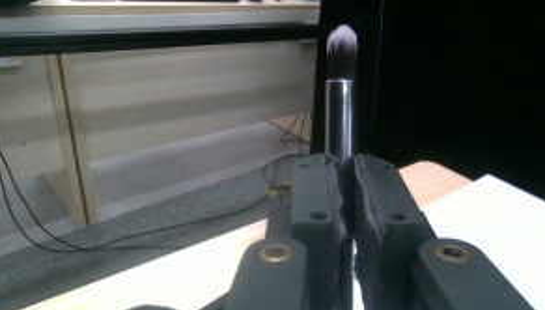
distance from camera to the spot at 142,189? 5.7 ft
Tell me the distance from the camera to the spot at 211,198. 5.7 ft
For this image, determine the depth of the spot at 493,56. 3.9 ft
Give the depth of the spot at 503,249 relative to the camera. 1.4 ft
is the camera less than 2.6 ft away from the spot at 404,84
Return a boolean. false
